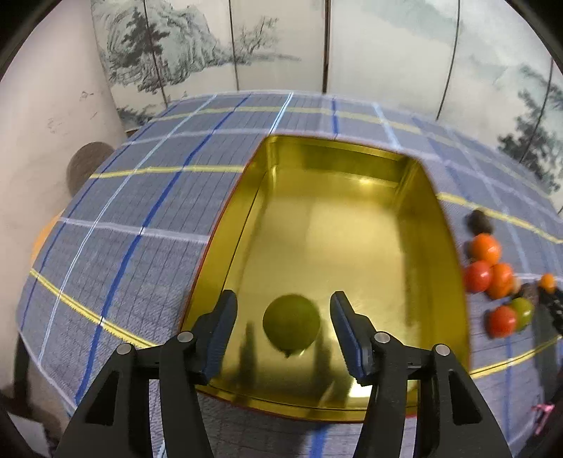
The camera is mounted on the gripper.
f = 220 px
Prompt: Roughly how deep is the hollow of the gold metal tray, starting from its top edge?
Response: 0.04 metres.

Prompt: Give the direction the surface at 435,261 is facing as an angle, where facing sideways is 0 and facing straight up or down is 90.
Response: 1°.

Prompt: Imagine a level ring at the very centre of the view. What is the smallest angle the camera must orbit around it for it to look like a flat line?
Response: 52°.

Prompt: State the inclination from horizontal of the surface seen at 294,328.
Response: 27°.

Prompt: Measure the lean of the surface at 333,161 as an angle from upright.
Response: 1°.

